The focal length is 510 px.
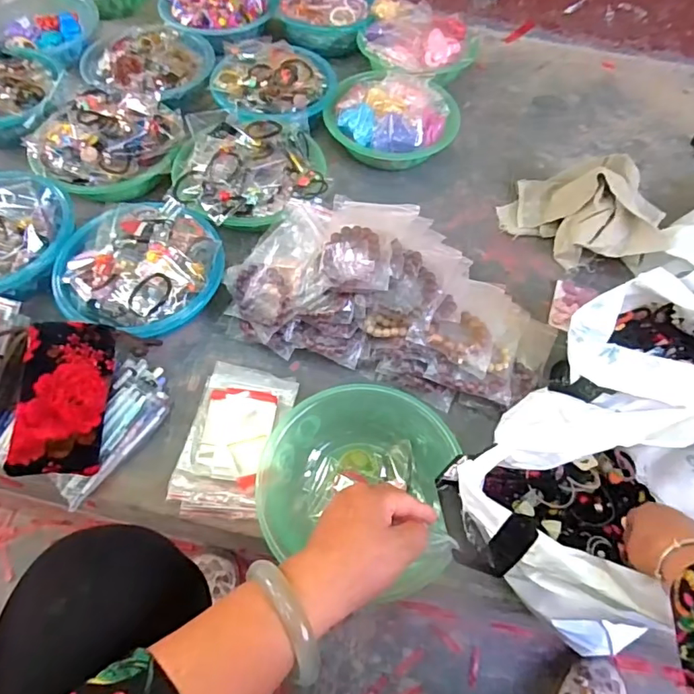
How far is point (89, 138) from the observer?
779 mm

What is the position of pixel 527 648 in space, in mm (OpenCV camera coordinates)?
(255, 425, 723)

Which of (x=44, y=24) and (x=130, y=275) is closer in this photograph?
(x=130, y=275)

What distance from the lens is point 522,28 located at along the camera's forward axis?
116.4 centimetres

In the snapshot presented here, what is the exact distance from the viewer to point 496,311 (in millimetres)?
713

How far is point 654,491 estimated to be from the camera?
1.928 feet

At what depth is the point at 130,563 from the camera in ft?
1.161

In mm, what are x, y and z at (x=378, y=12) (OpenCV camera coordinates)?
(64, -681, 1014)

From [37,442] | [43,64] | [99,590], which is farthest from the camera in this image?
[43,64]

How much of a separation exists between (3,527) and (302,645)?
711mm

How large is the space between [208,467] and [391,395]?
241 mm

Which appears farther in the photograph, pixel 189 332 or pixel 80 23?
pixel 80 23

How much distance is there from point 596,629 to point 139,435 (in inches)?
22.32

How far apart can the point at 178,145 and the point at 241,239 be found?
18.7 centimetres

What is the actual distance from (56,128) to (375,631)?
2.955 ft

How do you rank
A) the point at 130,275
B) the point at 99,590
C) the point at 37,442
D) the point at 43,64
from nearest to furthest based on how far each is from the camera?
the point at 99,590
the point at 37,442
the point at 130,275
the point at 43,64

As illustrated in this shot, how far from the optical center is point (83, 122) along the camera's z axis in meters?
0.787

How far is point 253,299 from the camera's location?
70.0cm

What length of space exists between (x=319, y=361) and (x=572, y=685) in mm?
544

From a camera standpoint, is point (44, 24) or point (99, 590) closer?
point (99, 590)

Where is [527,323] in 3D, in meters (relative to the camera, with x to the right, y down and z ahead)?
(0.261, -0.035, 0.729)

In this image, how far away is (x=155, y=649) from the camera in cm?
29.7

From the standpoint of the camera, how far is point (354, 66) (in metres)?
1.079
